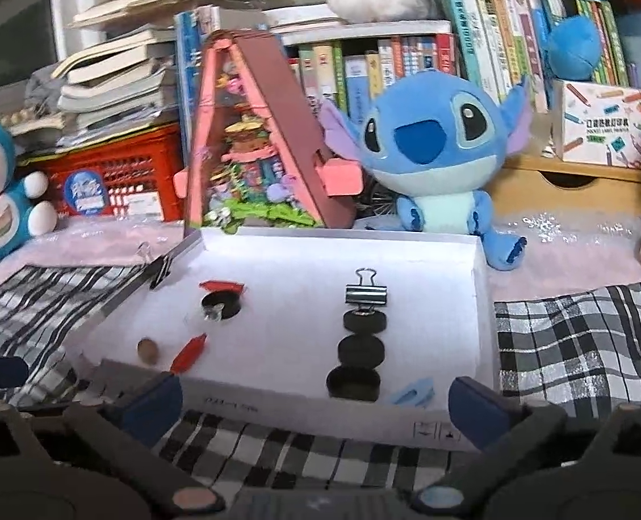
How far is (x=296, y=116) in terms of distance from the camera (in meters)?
0.430

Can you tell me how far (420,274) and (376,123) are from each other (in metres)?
0.148

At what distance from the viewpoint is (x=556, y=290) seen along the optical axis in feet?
1.123

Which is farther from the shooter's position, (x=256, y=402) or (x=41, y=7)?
(x=41, y=7)

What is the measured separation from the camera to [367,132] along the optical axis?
40.1 centimetres

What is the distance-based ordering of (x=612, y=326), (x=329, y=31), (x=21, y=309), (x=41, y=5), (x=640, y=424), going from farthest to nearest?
(x=41, y=5), (x=329, y=31), (x=21, y=309), (x=612, y=326), (x=640, y=424)

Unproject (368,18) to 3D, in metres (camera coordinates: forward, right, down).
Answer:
(0.467, 0.060, -0.304)

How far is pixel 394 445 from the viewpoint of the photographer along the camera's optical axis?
21.8 centimetres

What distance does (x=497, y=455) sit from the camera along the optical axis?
0.212 ft

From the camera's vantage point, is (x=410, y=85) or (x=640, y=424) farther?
(x=410, y=85)

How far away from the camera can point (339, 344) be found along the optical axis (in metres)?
0.301

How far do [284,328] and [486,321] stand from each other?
155 mm

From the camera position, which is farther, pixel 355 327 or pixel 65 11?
pixel 65 11

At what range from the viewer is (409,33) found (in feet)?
1.433

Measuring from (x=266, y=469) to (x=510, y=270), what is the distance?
0.294m

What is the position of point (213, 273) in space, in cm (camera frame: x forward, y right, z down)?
(41.7, -10.8, 1.3)

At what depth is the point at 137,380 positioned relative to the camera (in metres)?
0.258

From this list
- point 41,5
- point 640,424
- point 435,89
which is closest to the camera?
point 640,424

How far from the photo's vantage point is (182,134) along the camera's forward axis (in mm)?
542

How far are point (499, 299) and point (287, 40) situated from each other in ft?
1.260

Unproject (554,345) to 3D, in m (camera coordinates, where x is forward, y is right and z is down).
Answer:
(0.270, 0.170, 0.061)

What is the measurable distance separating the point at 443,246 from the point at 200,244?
0.262m

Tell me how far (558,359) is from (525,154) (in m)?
0.287
